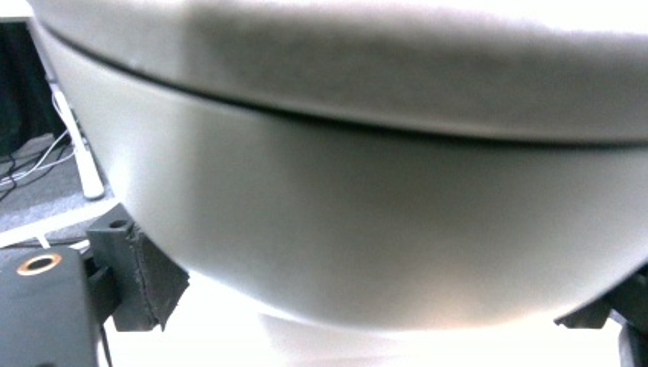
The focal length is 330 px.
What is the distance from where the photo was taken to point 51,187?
1462mm

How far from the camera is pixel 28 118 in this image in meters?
1.554

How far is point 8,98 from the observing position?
145.7 centimetres

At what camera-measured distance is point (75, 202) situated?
1.404 meters

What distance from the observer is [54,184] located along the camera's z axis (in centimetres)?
148.0

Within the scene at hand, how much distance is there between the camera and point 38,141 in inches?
64.77

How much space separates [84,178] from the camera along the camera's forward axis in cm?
146.2

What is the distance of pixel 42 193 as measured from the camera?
1.431m
